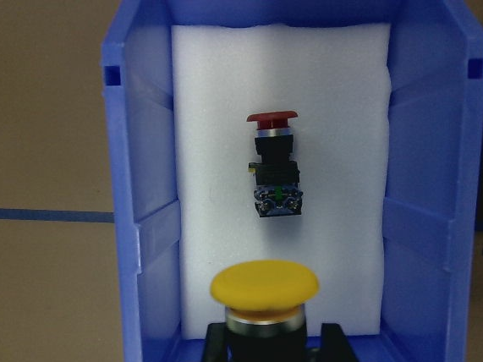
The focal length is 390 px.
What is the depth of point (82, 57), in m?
0.341
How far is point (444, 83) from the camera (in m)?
0.226
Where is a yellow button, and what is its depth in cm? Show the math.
Position in the image: (266, 285)
Opposite edges: (211, 285), (318, 285)
Apparent span = 318 − 211 = 107 px
Real span ≈ 3.9 cm
Depth = focal length × real span / apparent span = 390 × 3.9 / 107 = 14.2 cm
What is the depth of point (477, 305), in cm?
36.5
